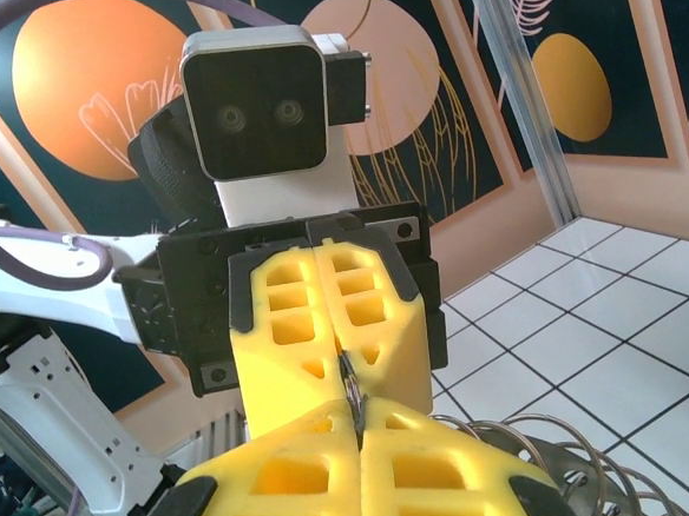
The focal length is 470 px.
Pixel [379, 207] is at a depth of 18.4 cm.
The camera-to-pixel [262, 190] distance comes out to 17.4 cm.
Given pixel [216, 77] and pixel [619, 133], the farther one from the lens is pixel [619, 133].
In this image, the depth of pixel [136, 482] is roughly 46.4 cm.
